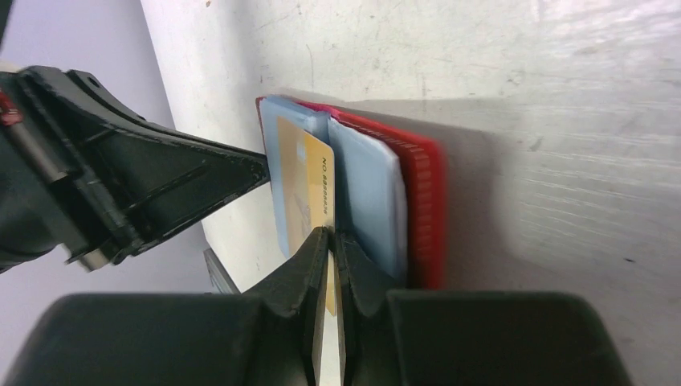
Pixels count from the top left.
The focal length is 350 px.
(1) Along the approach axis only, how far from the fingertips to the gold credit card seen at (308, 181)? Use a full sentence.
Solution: The remaining forward travel before the fingers are even with the gold credit card seen at (308, 181) is 0.020 metres.
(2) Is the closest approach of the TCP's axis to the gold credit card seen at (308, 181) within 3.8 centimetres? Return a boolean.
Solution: true
